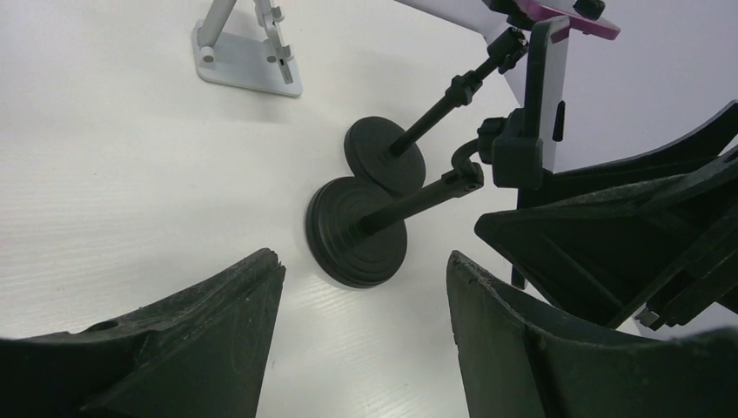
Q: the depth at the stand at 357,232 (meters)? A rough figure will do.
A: 0.37 m.
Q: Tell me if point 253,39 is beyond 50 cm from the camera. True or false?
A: False.
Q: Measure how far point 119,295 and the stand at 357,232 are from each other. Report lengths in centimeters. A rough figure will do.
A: 20 cm.
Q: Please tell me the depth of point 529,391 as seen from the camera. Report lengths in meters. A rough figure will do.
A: 0.07 m.
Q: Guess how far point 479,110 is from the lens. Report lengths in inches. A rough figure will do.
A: 26 in.
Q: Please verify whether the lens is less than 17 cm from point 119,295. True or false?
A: False.
